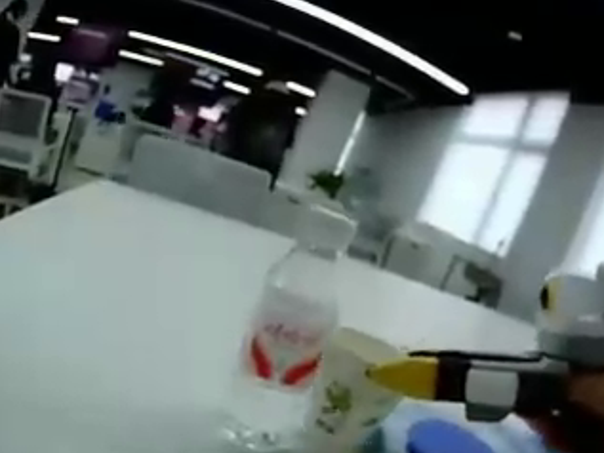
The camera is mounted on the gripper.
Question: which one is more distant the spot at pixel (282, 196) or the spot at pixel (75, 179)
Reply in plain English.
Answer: The spot at pixel (75, 179) is deeper.

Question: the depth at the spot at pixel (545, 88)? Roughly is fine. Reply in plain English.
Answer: About 3.4 m.

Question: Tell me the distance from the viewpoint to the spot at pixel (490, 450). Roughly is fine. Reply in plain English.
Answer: Estimated at 0.3 m.

